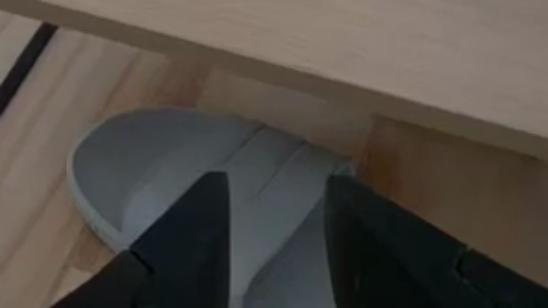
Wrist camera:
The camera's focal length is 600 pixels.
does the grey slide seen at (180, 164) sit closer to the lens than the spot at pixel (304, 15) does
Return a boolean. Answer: false
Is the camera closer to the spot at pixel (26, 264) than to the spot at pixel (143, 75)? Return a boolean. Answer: true
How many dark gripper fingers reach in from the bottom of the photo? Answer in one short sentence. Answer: There are two dark gripper fingers.
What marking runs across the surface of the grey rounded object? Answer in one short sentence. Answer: Thin, roughly parallel lines run across it.
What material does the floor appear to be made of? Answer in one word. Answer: Wood
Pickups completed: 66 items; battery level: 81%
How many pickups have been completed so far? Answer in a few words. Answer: 66 items
